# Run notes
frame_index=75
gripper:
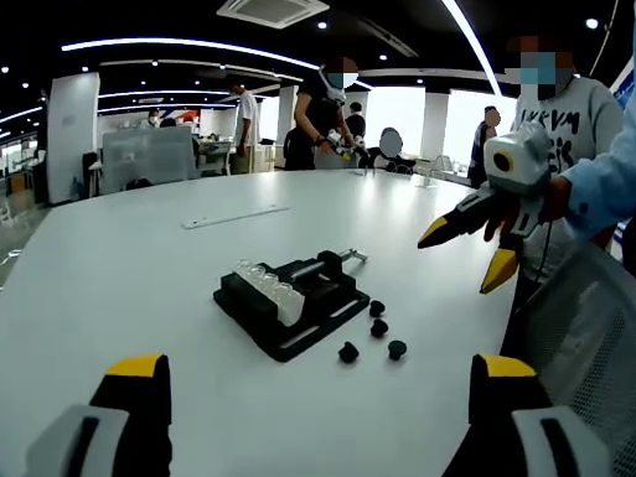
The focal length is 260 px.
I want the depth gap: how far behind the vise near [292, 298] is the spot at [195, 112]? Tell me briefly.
Approximately 5586 millimeters.
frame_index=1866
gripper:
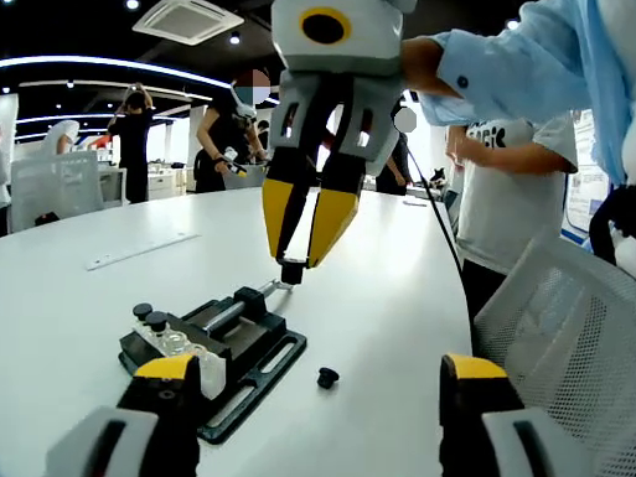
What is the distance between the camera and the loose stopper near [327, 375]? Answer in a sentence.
I'd say 197 millimeters.
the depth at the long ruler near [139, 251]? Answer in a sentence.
I'd estimate 445 millimeters.
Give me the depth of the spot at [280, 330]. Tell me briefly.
Roughly 251 millimeters.
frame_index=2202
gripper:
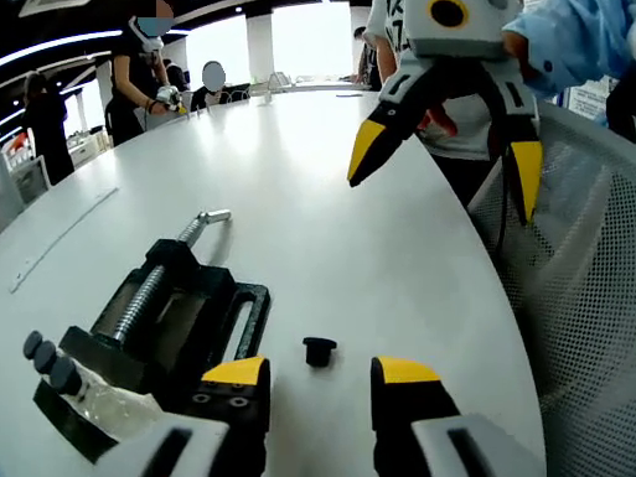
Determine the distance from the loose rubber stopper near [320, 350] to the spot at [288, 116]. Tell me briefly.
Roughly 768 millimeters in a straight line.
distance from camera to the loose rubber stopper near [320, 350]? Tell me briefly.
Somewhere near 128 millimeters.
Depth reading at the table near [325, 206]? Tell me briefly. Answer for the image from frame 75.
747 millimeters from the camera.
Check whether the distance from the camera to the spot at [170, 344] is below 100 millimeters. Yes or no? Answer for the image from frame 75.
no
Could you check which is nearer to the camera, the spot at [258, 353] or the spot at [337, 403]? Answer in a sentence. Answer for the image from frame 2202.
It looks like the spot at [337, 403] is nearer.
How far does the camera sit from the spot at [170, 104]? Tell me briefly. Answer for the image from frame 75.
Approximately 5623 millimeters.
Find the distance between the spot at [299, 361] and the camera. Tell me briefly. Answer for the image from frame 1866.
228 millimeters, roughly.
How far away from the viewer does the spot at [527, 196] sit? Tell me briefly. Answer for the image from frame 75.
About 218 millimeters from the camera.
